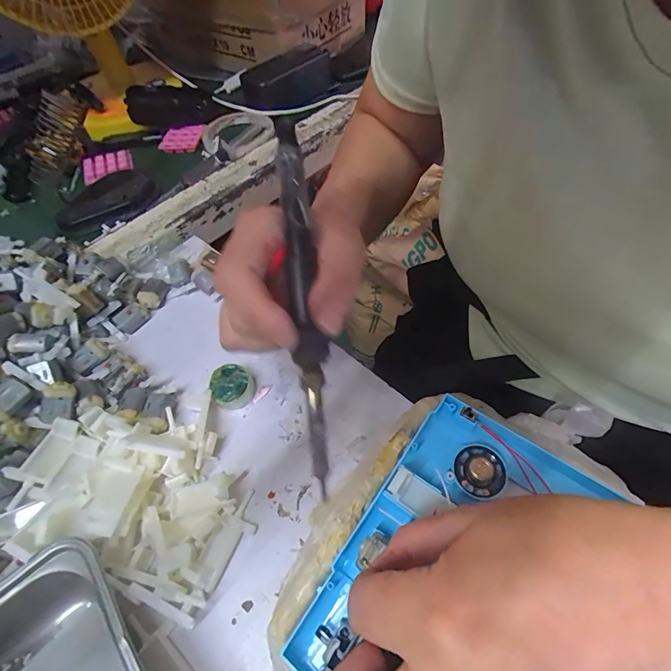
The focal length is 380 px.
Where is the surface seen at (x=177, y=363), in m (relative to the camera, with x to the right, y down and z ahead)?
(-0.135, 0.024, 0.319)

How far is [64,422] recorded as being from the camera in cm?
25.8

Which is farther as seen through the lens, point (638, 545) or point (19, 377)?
point (19, 377)

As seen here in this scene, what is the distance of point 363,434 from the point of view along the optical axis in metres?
0.273

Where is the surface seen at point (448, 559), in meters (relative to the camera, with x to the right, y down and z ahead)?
(0.038, 0.075, 0.127)

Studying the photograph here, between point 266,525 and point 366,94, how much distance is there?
1.260 feet

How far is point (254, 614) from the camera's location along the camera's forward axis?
0.221 metres

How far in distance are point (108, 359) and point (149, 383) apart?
40mm

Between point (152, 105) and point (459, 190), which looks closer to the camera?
point (459, 190)

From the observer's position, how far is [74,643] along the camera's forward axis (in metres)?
0.215

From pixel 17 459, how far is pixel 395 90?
0.397 m

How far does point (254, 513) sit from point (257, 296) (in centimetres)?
15.9

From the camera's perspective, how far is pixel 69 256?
0.356 metres

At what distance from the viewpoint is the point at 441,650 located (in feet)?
0.357

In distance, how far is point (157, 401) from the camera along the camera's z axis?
0.285 meters

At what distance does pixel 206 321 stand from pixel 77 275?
0.431 ft

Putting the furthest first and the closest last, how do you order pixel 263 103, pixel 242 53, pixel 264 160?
pixel 242 53, pixel 263 103, pixel 264 160

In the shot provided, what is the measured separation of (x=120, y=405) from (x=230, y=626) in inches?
6.57

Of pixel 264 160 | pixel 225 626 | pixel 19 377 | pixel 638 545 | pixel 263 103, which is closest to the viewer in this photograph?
pixel 638 545

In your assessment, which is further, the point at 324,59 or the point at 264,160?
the point at 324,59

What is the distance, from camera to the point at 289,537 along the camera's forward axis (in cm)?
24.2

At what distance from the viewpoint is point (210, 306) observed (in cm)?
34.6

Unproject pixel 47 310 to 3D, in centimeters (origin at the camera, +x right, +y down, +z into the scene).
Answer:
(-22.5, -1.9, 29.3)
